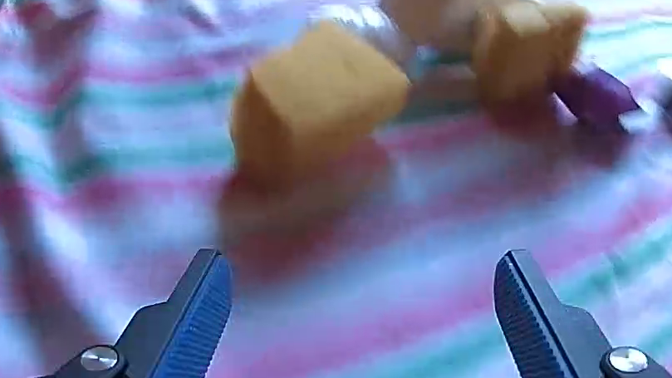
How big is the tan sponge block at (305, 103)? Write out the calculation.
Physical size ≈ 8.6 cm
Opposite edges: (235, 148), (382, 54)
Size in the image = √((382 − 235)² + (148 − 54)²) = 174 px
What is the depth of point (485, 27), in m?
0.298
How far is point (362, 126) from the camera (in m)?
0.246
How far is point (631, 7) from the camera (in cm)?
46.5
